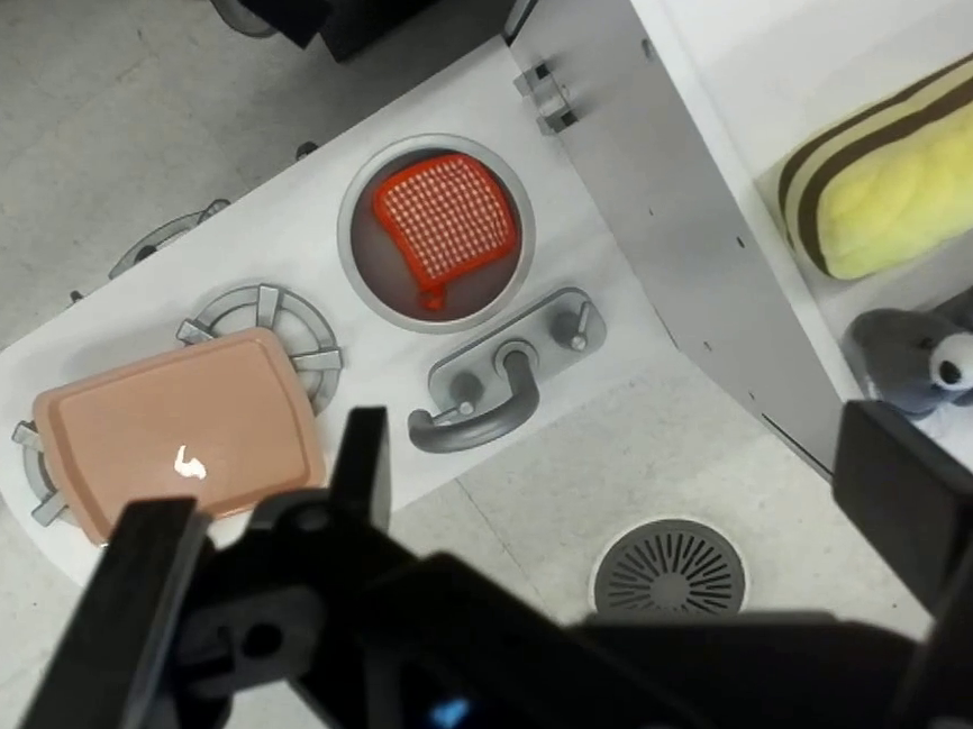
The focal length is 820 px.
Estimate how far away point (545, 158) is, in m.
0.67
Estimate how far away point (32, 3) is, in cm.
102.6
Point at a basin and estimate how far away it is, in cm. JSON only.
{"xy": [364, 269], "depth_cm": 69.1}
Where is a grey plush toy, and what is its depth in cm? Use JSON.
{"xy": [963, 349], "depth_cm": 27.6}
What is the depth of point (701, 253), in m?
0.41
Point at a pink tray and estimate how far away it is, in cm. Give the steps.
Pixel: (189, 427)
Endpoints: (52, 479), (308, 399)
Apparent size = sqrt((308 - 52)**2 + (479 - 399)**2) = 268 px
Physical size ~ 22.3 cm
Depth = focal length * physical size / apparent size = 820 * 22.3 / 268 = 68.2 cm
